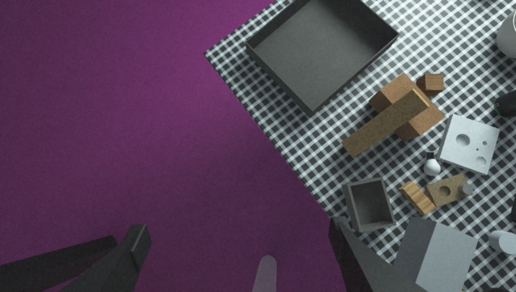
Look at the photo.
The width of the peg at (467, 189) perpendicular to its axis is 2.0 centimeters.
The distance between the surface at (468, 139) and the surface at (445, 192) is 12.8 centimeters.
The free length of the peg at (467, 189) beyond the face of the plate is 1.5 centimeters.
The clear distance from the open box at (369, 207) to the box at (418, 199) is 4.3 centimeters.
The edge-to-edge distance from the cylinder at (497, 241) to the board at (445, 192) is 8.4 centimeters.
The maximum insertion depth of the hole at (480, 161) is 0.4 centimeters.
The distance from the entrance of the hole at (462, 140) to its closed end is 1.0 centimeters.
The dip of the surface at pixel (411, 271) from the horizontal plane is 90°.
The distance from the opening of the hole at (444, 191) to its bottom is 0.8 centimeters.
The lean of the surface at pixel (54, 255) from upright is 0°.
